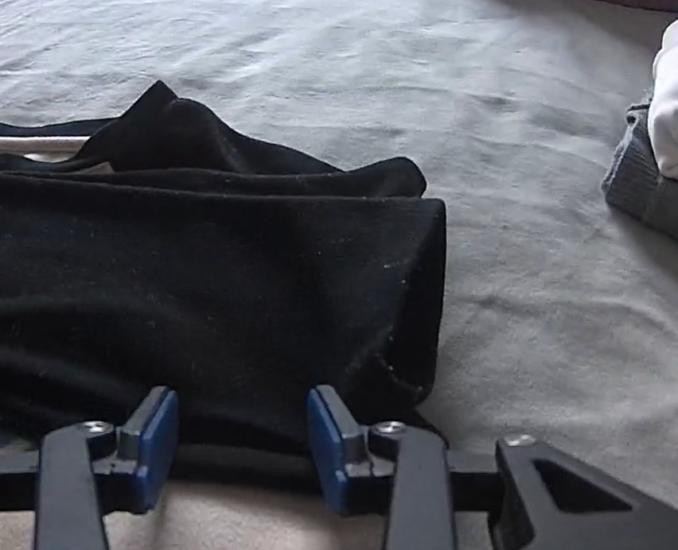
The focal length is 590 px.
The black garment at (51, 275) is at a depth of 19 centimeters.
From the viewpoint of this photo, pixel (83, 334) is 17 centimeters away.
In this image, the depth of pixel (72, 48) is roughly 39 centimeters.
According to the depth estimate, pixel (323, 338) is 18 centimeters from the camera.
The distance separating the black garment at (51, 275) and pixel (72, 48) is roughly 29 centimeters.
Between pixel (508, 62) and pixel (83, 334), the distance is 37 centimeters.
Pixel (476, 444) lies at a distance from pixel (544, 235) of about 12 centimeters.
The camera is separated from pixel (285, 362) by 17 centimeters.
